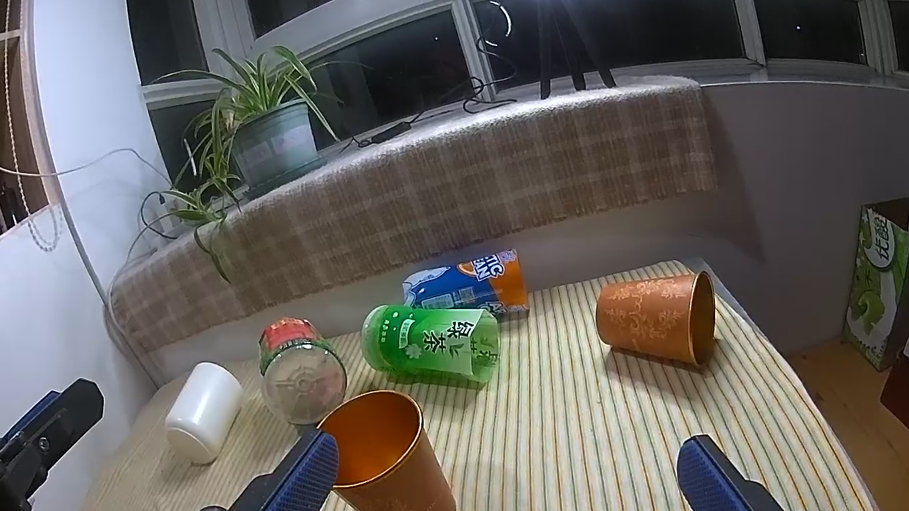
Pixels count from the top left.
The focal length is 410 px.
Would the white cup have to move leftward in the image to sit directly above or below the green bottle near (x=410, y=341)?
no
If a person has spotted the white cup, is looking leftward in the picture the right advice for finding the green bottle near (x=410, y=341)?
no
